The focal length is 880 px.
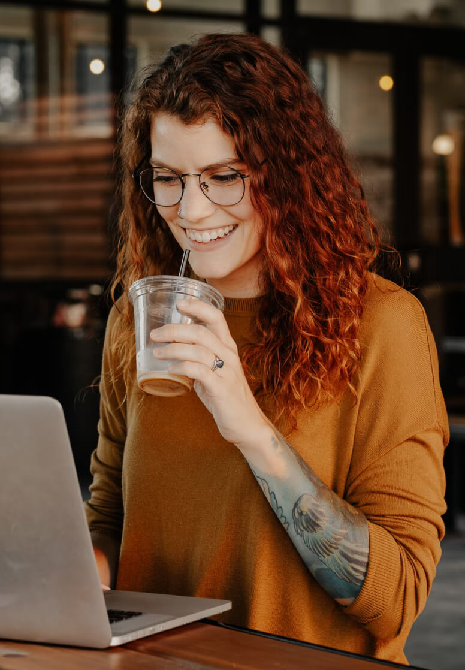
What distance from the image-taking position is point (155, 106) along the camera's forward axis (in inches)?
56.0

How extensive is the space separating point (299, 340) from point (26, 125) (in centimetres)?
511

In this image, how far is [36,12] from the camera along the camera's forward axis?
6000 mm

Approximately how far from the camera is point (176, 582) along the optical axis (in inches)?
56.4

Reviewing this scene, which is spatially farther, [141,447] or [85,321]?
[85,321]

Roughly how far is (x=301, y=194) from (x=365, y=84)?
5.23 m

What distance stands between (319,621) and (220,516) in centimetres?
22

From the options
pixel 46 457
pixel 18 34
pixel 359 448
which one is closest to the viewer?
pixel 46 457

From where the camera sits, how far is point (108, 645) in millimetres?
1053

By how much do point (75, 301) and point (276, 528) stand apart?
4933 mm

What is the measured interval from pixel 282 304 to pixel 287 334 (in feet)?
0.18

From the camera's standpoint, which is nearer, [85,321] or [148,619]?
[148,619]

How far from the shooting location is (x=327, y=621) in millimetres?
1351

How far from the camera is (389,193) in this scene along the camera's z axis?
20.9 ft

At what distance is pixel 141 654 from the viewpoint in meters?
1.04

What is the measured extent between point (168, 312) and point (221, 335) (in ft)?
0.26

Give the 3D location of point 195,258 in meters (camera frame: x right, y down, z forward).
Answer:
(-0.06, -0.12, 1.40)

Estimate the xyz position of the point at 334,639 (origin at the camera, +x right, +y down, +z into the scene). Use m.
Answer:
(0.16, 0.47, 1.35)

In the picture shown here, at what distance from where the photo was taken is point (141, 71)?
64.1 inches

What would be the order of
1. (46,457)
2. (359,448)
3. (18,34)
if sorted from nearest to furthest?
(46,457)
(359,448)
(18,34)

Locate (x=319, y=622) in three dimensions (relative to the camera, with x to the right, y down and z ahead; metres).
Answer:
(0.13, 0.44, 1.35)

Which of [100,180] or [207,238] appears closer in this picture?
[207,238]

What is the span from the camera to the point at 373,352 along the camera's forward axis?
1.36 metres
